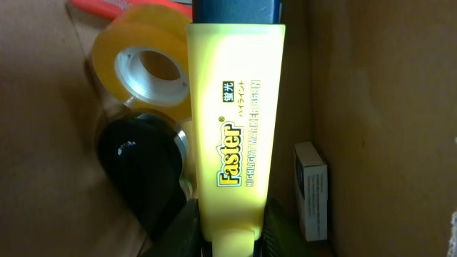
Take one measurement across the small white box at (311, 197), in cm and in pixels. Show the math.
Physical size ≈ 5.9 cm
Edges: (310, 142), (313, 241)
Size in pixels = √((313 - 310)² + (241 - 142)²) = 99 px
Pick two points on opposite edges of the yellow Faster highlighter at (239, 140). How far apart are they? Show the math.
Physical size ≈ 2.2 cm
Edges: (195, 140), (273, 140)
Size in pixels = 273 - 195 = 78 px
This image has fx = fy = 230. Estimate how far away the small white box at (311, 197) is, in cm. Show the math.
Depth = focal length · physical size / size in pixels = 230 · 5.9 / 99 = 13.7 cm
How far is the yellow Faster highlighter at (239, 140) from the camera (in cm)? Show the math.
Depth = focal length · physical size / size in pixels = 230 · 2.2 / 78 = 6.5 cm
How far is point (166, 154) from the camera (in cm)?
11.8
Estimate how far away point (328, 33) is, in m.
0.101
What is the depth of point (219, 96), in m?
0.061
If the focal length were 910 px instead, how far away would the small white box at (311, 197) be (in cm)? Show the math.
Depth = focal length · physical size / size in pixels = 910 · 5.9 / 99 = 54.2 cm
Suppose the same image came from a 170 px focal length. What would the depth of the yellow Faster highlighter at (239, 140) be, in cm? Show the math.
Depth = focal length · physical size / size in pixels = 170 · 2.2 / 78 = 4.8 cm
